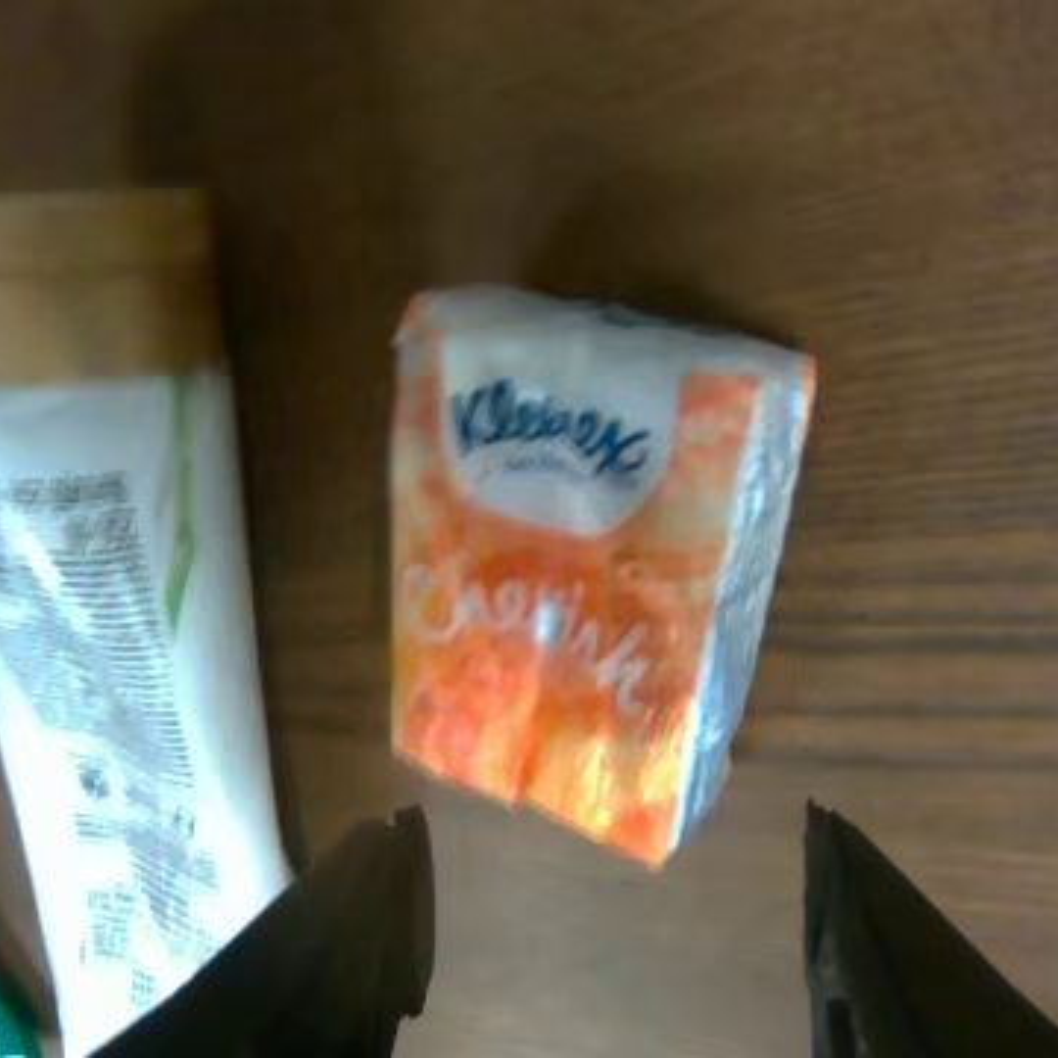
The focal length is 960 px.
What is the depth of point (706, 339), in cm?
12.0
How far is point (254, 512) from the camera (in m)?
0.188
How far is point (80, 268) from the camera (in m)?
0.138
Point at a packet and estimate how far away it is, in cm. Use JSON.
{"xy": [601, 424], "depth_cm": 12.0}
